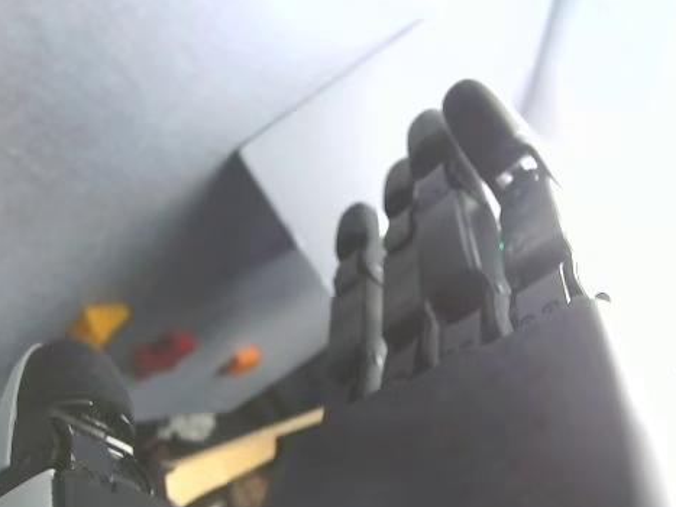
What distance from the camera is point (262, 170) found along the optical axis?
0.29 m

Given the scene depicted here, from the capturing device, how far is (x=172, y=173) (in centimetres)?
28.9

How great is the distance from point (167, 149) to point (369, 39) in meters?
0.13

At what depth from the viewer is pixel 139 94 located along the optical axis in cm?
23.6

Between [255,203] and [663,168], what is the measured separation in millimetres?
338

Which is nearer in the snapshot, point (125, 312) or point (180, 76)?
point (180, 76)

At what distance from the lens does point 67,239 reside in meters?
0.29

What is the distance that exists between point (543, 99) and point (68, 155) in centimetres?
40.3

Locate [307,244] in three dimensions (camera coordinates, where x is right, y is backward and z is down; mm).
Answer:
(-17, -273, -5)

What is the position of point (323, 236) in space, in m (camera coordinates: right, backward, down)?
(-0.008, -0.271, -0.009)

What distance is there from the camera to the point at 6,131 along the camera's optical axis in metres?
0.21

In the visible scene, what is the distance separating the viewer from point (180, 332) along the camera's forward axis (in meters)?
0.48

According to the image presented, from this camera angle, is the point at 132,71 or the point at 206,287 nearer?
the point at 132,71

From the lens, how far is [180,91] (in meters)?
0.24

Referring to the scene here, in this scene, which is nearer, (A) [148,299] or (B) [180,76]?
(B) [180,76]

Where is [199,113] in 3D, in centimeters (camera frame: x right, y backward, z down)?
(-7.2, -26.3, -7.2)

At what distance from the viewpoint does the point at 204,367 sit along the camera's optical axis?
612 mm

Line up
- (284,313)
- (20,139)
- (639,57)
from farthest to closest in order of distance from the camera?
(284,313), (639,57), (20,139)

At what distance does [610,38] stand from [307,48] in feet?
0.78

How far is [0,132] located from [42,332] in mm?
189

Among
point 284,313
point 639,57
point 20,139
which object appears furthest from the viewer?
point 284,313

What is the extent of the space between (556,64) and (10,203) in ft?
1.34

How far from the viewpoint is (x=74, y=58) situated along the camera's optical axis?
0.20m
